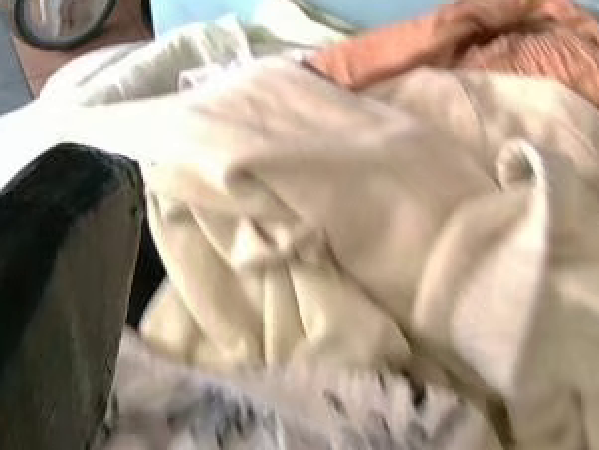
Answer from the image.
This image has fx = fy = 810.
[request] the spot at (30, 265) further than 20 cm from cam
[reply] no
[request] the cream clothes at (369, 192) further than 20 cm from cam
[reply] yes
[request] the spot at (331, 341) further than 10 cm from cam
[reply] yes
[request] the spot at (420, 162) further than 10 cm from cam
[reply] yes
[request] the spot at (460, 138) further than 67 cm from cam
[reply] no
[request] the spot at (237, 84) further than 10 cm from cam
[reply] yes
